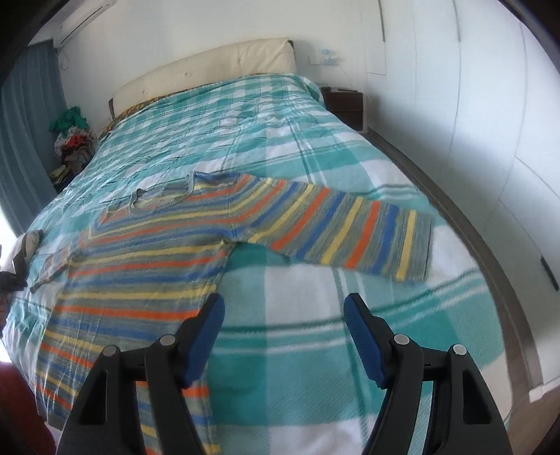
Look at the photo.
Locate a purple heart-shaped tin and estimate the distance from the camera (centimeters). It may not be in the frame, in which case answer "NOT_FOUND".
NOT_FOUND
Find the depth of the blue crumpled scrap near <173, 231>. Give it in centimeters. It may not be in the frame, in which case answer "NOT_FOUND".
NOT_FOUND
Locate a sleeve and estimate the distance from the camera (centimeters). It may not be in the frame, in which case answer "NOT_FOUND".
<354, 231>, 25.2 cm
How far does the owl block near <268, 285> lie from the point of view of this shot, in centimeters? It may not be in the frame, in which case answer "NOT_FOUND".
NOT_FOUND
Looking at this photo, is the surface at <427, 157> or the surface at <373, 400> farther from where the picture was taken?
the surface at <427, 157>
